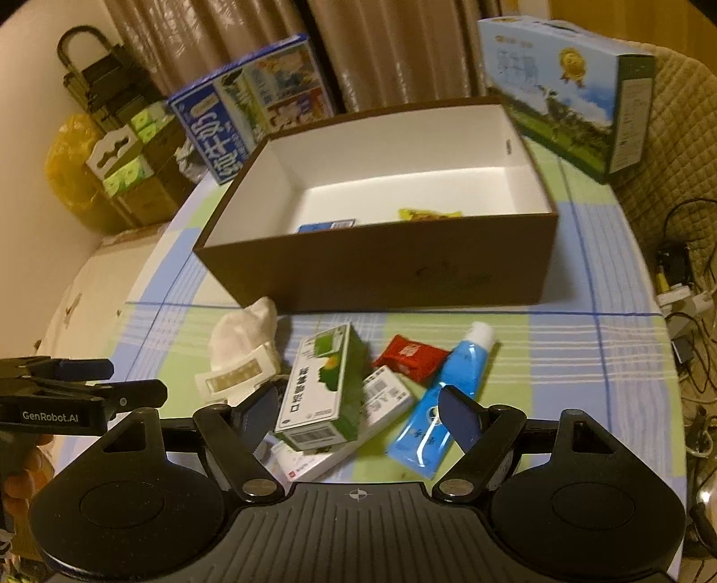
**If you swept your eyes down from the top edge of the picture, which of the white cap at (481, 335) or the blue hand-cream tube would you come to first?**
The white cap

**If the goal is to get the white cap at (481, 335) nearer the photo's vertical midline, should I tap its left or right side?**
Right

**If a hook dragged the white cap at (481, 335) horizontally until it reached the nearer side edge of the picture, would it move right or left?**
Right

